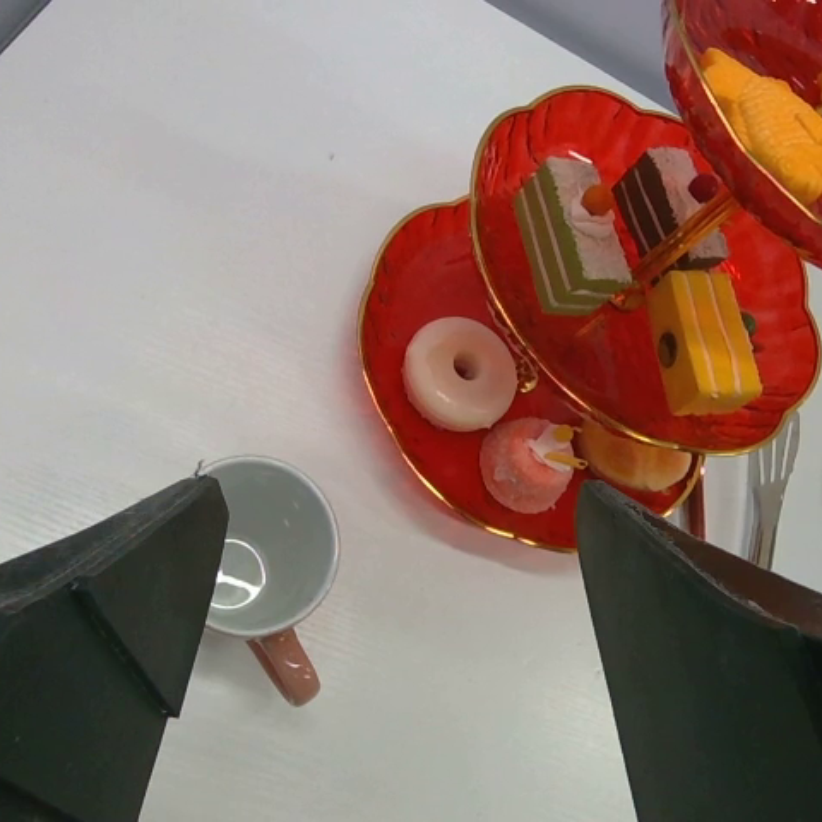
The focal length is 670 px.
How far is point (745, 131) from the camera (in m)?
0.208
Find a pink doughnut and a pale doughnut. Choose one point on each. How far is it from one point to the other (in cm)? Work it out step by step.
Pink doughnut: at (524, 480), depth ≈ 37.6 cm
Pale doughnut: at (459, 367), depth ≈ 39.5 cm
Difference in the image plane ≈ 7.4 cm
Depth difference = 39.5 - 37.6 = 1.9 cm
Straight-line distance = √(difference in the image plane² + depth difference²) = √(7.4² + 1.9²) = 7.6 cm
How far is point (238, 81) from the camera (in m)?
0.443
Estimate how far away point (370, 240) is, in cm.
43.5
